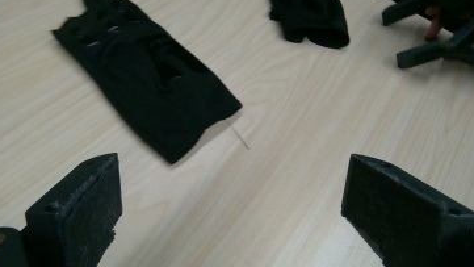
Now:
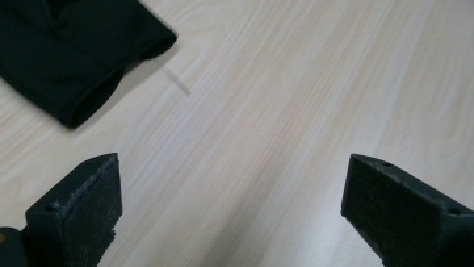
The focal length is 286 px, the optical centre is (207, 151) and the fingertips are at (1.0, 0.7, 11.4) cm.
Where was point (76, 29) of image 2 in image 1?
[178, 95]
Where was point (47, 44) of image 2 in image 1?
[159, 103]
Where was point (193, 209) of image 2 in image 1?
[249, 230]
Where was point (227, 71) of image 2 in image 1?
[274, 135]
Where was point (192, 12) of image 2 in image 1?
[250, 87]
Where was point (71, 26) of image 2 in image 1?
[175, 92]
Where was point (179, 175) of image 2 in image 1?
[241, 205]
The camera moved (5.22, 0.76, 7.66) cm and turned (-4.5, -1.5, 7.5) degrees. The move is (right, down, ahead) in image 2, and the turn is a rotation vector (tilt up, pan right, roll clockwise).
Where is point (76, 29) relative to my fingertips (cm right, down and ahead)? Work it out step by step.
Match in image 1: (178, 95)
Lens distortion: small
Corrected for the turn = (178, 95) rotated by (4.5, 1.5, -7.5) degrees = (176, 75)
Shift in x = 176 − 76 = 100 px
Pixels from centre = 176 − 207 = -31 px
Depth = (focal length × move right − pixels from centre × move ahead) / shift = (286 × 5.22 − (-31) × 7.66) / 100 = (1492.92 − (-237.46)) / 100 = 1730.38 / 100 = 17.3 cm
Right of the camera = (x − centre x) × depth / focal length = (76 − 207) × 17.3 / 286 = -7.9 cm
Down from the camera = (y − centre y) × depth / focal length = (29 − 151) × 17.3 / 286 = -7.4 cm
From the fingertips = (right, down, depth) − fingertips = (-7.9, -7.4, 17.3) − (1.0, 0.7, 11.4) = (-8.9, -8.1, 5.9) cm
Between the fingers? no
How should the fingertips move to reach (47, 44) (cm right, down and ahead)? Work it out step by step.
Match in image 1: (159, 103)
Lens distortion: small
Corrected for the turn = (159, 103) rotated by (4.5, 1.5, -7.5) degrees = (159, 86)
Shift in x = 159 − 47 = 112 px
Pixels from centre = 159 − 207 = -48 px
Depth = (focal length × move right − pixels from centre × move ahead) / shift = (286 × 5.22 − (-48) × 7.66) / 112 = (1492.92 − (-367.68)) / 112 = 1860.6 / 112 = 16.6 cm
Right of the camera = (x − centre x) × depth / focal length = (47 − 207) × 16.6 / 286 = -9.3 cm
Down from the camera = (y − centre y) × depth / focal length = (44 − 151) × 16.6 / 286 = -6.2 cm
From the fingertips = (right, down, depth) − fingertips = (-9.3, -6.2, 16.6) − (1.0, 0.7, 11.4) = (-10.3, -6.9, 5.2) cm
Between the fingers? no
